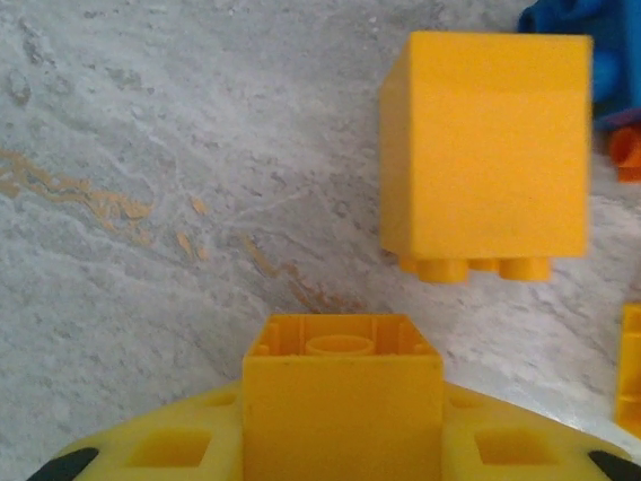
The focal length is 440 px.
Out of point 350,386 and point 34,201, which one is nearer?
point 350,386

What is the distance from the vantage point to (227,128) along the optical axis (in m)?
0.103

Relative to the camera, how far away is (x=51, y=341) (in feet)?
0.339

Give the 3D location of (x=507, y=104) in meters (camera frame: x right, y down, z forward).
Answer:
(0.031, -0.023, 0.073)

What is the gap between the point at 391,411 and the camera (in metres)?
0.066

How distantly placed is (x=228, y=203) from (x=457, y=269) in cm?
5.4

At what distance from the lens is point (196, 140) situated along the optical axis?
0.103m

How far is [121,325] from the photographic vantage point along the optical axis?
0.340ft

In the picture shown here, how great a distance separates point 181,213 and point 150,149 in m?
0.016

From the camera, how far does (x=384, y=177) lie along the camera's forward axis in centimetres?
9.8

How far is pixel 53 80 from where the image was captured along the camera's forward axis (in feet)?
0.331

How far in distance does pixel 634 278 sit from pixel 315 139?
0.287 feet

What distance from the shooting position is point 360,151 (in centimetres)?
10.4

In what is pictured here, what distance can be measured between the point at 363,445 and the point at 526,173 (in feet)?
0.169

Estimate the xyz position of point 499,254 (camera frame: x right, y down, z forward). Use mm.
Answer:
(31, 2, 75)

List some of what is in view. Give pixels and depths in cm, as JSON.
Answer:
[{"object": "yellow-orange lego", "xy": [341, 403], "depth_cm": 6.6}]

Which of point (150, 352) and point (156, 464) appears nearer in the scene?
point (156, 464)
